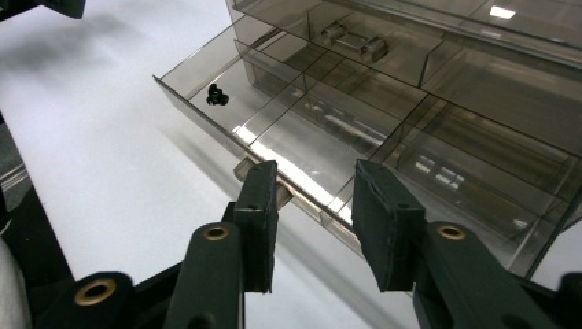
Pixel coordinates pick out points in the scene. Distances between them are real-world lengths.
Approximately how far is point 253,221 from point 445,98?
0.109 metres

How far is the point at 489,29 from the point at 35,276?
0.334m

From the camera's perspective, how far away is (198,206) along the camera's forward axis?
20.4 centimetres

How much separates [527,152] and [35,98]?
44.4 cm

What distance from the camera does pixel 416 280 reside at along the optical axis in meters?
0.074

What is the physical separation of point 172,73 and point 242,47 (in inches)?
2.28

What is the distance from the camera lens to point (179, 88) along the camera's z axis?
21.0 cm

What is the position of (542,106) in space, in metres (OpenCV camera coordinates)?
(0.091, -0.021, 0.106)

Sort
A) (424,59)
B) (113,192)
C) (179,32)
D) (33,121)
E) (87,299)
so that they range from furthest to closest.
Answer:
1. (179,32)
2. (33,121)
3. (113,192)
4. (424,59)
5. (87,299)

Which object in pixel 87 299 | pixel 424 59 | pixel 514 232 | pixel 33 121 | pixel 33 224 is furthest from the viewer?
pixel 33 121

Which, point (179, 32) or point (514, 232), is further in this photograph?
point (179, 32)

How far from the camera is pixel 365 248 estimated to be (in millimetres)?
91

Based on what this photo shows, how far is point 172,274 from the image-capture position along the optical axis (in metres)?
0.068

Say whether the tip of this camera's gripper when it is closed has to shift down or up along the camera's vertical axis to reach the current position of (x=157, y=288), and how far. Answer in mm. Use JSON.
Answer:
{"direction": "down", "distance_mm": 21}

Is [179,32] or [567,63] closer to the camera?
[567,63]

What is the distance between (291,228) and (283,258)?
0.76 inches

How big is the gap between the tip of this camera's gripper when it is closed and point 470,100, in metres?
0.076

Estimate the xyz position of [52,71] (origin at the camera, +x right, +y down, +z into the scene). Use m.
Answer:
(-0.275, -0.107, 0.343)

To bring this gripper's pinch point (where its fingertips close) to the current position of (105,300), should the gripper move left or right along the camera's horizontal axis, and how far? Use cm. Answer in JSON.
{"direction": "left", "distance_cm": 4.3}

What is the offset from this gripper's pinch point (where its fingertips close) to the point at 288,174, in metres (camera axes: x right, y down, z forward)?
(-0.010, 0.001, 0.096)

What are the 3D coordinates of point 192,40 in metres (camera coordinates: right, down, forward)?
(-0.111, -0.140, 0.337)

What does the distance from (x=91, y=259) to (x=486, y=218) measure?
0.241m

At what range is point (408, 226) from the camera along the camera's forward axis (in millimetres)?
72

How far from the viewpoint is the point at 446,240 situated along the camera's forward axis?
6.6 cm

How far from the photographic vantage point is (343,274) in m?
0.164

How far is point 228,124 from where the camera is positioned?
24.7 centimetres
